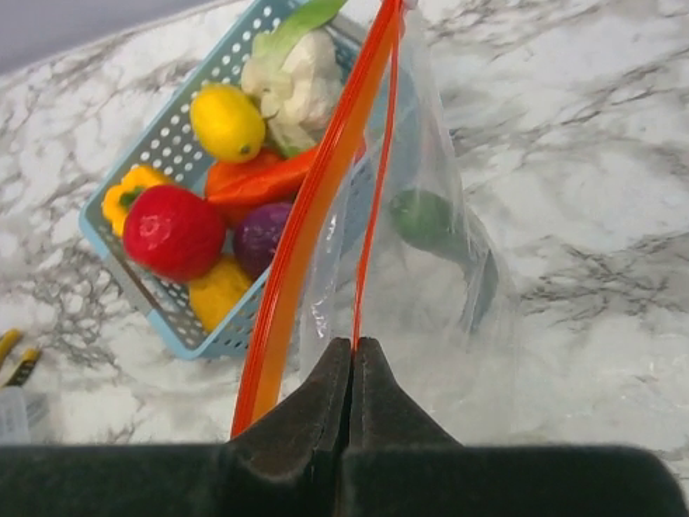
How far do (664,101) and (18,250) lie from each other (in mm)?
707

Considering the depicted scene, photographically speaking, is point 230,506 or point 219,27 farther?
point 219,27

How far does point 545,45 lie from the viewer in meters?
0.480

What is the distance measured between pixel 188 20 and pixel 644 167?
21.28 inches

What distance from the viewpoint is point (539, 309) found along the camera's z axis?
16.43 inches

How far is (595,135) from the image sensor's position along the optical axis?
1.438 feet

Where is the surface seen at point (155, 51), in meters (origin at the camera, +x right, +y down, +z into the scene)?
(-0.229, -0.250, 0.689)

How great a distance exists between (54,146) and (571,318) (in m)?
0.646

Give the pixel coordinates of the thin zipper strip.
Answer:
[378, 191]

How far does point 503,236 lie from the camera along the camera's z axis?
446 mm

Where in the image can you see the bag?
(430, 283)

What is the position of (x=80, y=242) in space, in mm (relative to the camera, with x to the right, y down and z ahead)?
(-300, -18, 647)

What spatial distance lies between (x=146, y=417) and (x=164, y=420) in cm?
2.3

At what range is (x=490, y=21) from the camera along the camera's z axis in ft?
1.671

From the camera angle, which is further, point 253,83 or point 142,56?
point 142,56

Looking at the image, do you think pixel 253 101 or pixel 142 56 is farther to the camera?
pixel 142 56

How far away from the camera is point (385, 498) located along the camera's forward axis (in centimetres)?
3.1

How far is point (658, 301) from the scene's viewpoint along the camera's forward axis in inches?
15.12

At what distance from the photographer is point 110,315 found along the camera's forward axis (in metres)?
0.596

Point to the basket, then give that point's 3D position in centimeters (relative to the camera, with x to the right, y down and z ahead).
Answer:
[150,149], at (-18.3, -10.3, 53.8)
